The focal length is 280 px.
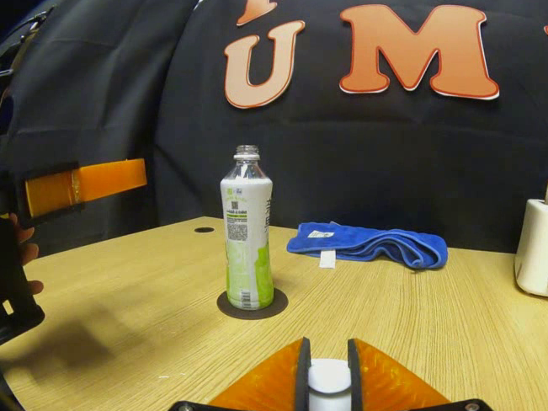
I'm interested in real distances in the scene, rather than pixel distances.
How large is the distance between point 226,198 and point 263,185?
0.143 feet

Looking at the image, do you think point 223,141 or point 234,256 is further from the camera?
point 223,141

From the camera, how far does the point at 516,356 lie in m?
0.137

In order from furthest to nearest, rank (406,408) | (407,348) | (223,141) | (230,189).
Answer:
(223,141) → (230,189) → (407,348) → (406,408)

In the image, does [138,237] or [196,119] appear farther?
[196,119]

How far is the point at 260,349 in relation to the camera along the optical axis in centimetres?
22.5

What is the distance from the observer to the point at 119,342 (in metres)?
0.223

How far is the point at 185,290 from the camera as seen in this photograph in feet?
1.187

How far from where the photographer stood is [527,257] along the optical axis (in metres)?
0.261

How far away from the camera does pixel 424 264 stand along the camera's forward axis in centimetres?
39.6

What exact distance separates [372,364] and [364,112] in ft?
1.926

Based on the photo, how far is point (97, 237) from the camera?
0.819 m

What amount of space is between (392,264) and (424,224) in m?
0.160

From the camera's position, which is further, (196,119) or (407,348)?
(196,119)

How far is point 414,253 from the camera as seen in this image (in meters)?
0.411

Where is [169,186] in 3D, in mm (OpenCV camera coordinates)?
(-413, -88, 1003)

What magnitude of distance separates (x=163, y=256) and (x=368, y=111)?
1.868 feet

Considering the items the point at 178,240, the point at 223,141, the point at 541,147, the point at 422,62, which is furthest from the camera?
the point at 223,141

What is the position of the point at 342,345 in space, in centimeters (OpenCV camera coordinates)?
(6.1, 15.5, 22.3)

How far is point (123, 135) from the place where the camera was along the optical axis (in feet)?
2.831

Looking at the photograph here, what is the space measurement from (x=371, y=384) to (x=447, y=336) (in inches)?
7.85

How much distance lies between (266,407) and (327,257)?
1.388 ft

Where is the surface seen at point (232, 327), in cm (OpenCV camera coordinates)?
(-5.1, 14.9, 26.7)
